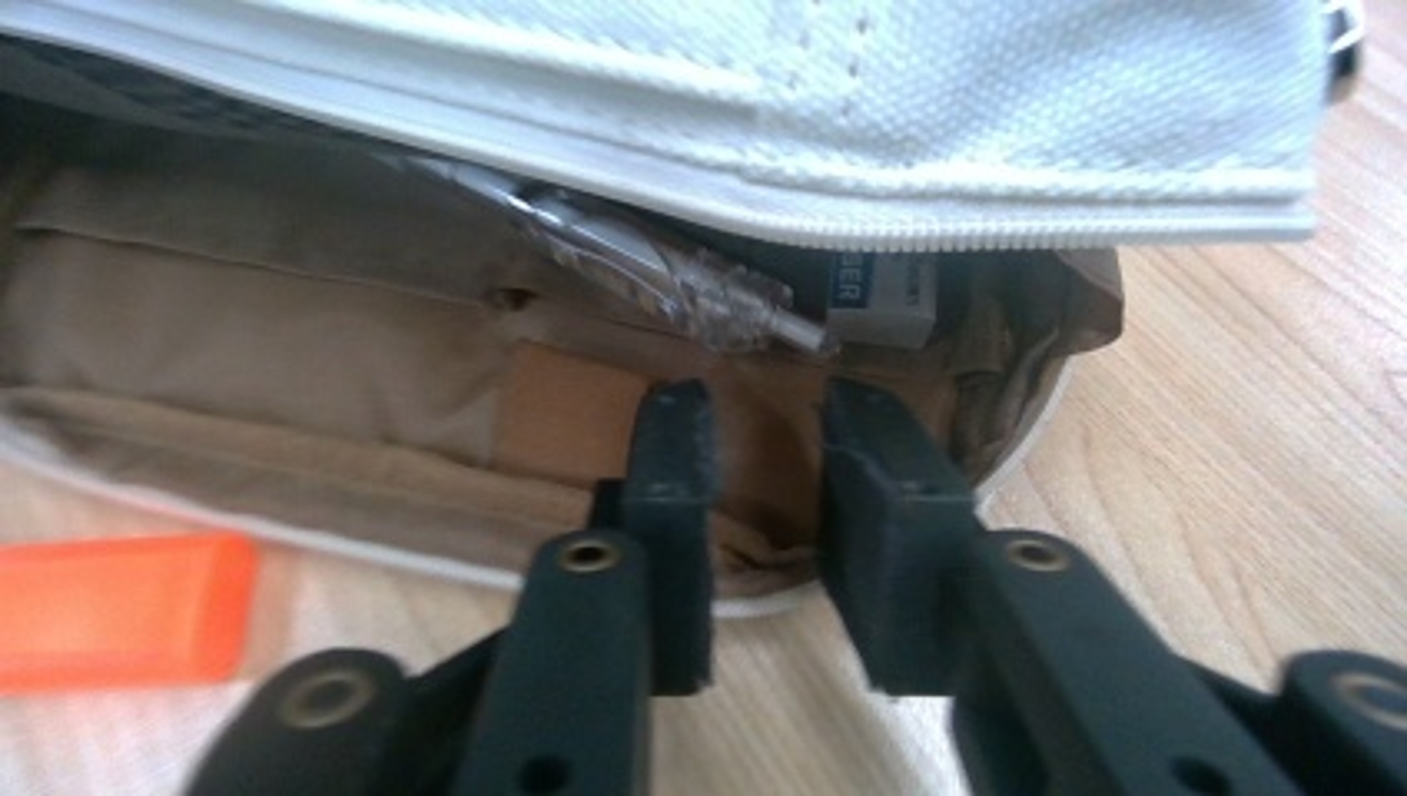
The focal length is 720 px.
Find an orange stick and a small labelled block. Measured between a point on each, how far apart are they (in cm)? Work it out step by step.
Orange stick: pixel (117, 605), depth: about 11.3 cm
Small labelled block: pixel (881, 283), depth: about 12.9 cm
Gap across the image: about 13.6 cm
Depth gap = 12.9 - 11.3 = 1.6 cm
Distance = sqrt(gap across the image^2 + depth gap^2) = sqrt(13.6^2 + 1.6^2) = 13.7 cm
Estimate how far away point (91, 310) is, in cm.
15.0
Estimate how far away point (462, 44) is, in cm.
7.4
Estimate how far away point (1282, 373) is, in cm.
13.1
